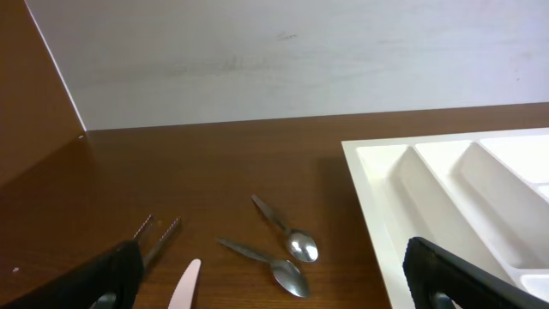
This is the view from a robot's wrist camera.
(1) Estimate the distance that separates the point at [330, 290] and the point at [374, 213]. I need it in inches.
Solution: 3.3
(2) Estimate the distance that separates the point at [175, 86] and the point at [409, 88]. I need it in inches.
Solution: 19.4
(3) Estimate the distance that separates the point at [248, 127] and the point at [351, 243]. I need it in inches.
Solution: 14.2
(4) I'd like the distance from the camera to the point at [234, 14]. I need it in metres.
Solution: 0.525
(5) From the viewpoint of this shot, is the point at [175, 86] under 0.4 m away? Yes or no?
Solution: No
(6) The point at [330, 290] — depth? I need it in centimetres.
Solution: 25.9
